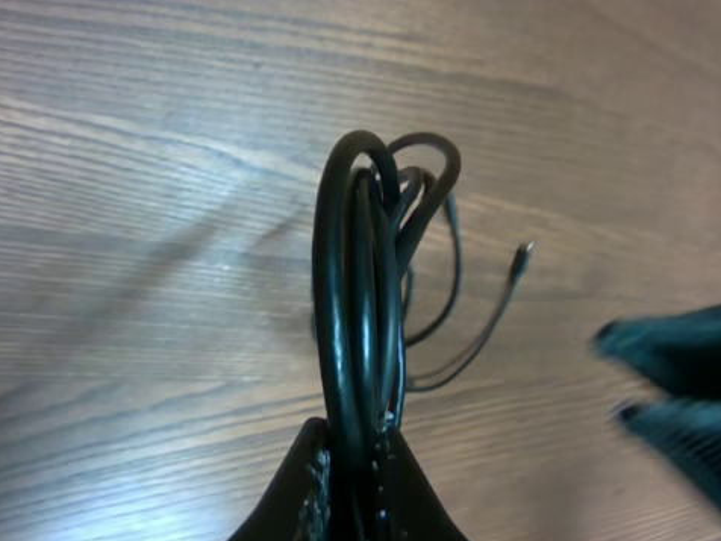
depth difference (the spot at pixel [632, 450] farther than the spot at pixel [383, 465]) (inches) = 18.8
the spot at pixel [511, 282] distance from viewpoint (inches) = 18.0
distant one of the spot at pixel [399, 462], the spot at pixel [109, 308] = spot at pixel [109, 308]
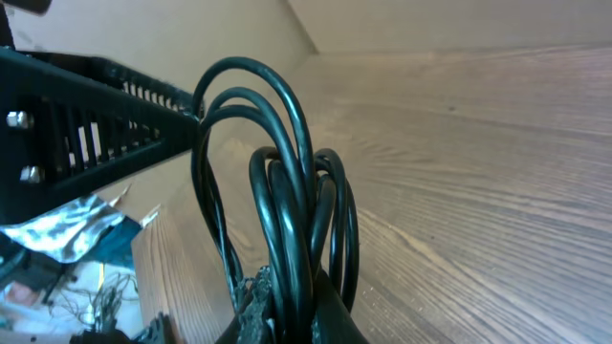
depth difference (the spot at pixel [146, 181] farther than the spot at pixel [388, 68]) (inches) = 6.7
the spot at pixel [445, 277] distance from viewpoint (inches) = 13.6
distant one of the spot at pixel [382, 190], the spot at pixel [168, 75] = spot at pixel [168, 75]
